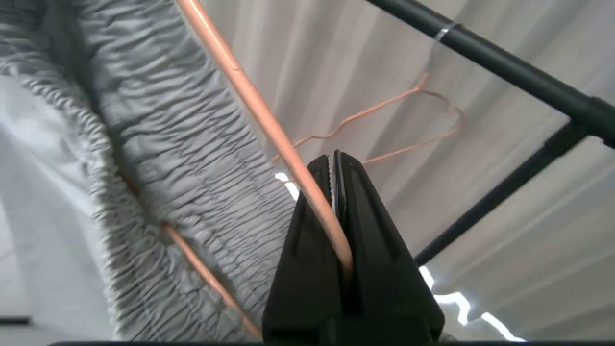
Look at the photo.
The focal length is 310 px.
Prompt: As seen in the photo, which lies farther from the camera: the surface at column 502, row 230 or the surface at column 462, row 104?
Response: the surface at column 502, row 230

Prompt: As seen in the photo, which lies farther from the camera: the surface at column 382, row 51 or the surface at column 445, row 211?
Response: the surface at column 445, row 211

Prompt: Length of the straight line joining the surface at column 502, row 230 and the surface at column 592, row 217?
Response: 25.4 centimetres

Prompt: how far away is the surface at column 353, row 34 from the camera in this shot
Response: 102.1 centimetres

Prompt: Checking: how far is the surface at column 519, row 214 from my camera right now?
Response: 104.6 centimetres

Prompt: Does the surface at column 592, row 217 sit beyond the 40 centimetres mark from the camera? True or false?
Response: true

Prompt: What's the 3D distance the surface at column 519, row 214 to the surface at column 462, row 104?
Response: 44.0 centimetres

